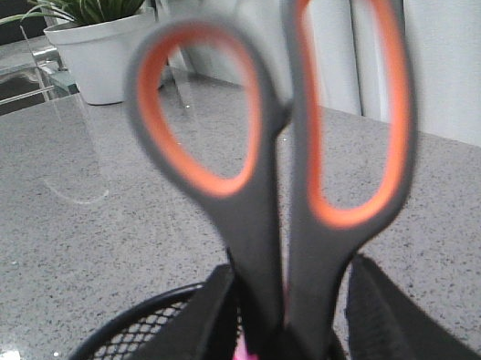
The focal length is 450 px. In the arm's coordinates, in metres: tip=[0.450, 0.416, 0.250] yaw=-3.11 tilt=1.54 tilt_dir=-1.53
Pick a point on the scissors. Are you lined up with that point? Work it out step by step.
Scissors: at (288, 320)
Going straight down, the gripper lands at: (298, 293)
Error right in the image ≈ -0.001 m
Error up in the image ≈ -0.014 m
Image right, in the arm's axes = (cos(yaw), sin(yaw)) = (cos(-3.11), sin(-3.11)) = (-1.000, -0.032)
Image up, in the arm's axes = (-sin(yaw), cos(yaw)) = (0.032, -1.000)
Move = error right × image right + error up × image up = -0.001 × (-1.000, -0.032) + (-0.014) × (0.032, -1.000) = (0.001, 0.014) m
New position = tip + move = (0.450, 0.416) + (0.001, 0.014) = (0.451, 0.430) m
Length of the move = √(0.001² + 0.014²) = 0.014 m
Lined up (within 0.02 m)? 0.014 < 0.02, so yes
